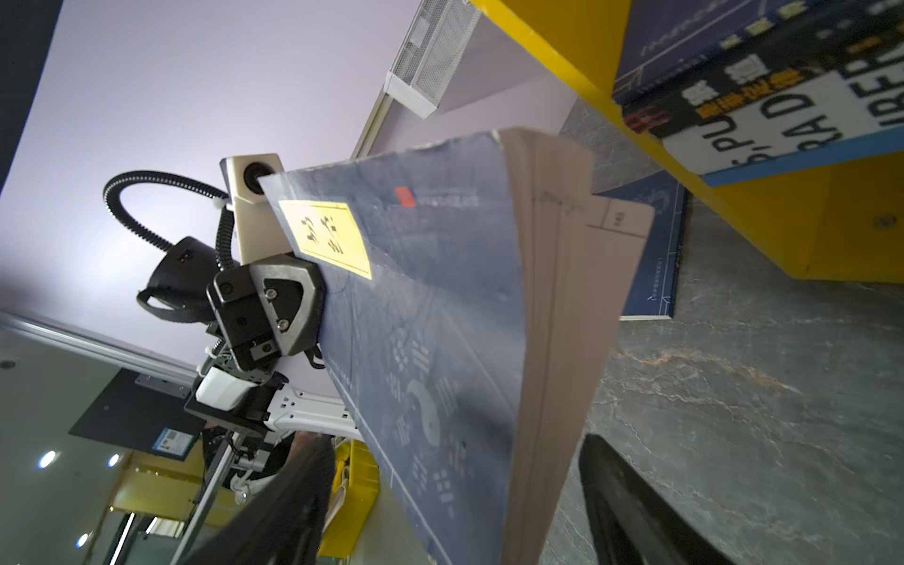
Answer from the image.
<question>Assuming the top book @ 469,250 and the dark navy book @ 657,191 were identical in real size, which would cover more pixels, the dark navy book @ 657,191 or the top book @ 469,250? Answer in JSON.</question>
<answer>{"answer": "the top book"}</answer>
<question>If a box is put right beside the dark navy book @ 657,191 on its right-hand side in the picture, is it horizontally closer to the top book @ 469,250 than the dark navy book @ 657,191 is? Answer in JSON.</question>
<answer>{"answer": "no"}</answer>
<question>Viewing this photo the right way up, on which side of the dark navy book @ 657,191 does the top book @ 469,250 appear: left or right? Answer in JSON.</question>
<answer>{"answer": "left"}</answer>
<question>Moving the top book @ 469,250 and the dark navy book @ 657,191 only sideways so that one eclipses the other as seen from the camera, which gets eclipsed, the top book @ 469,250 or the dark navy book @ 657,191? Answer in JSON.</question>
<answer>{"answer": "the dark navy book"}</answer>
